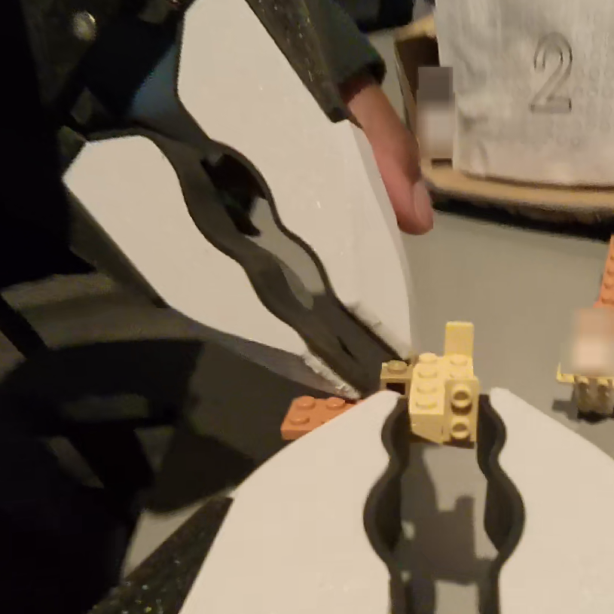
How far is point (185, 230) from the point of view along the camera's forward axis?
17.0 centimetres

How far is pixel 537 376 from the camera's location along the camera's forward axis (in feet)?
0.919

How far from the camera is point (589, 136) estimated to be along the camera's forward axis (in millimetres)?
381

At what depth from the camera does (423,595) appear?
20.7 cm

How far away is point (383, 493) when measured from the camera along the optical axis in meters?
0.093

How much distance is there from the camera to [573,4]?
0.366 metres

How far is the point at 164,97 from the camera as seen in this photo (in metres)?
0.189

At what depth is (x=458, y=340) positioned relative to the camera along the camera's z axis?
6.29 inches

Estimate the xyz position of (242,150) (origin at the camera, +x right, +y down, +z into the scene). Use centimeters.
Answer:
(-1.1, -3.4, 16.2)

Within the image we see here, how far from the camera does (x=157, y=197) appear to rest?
0.173 metres
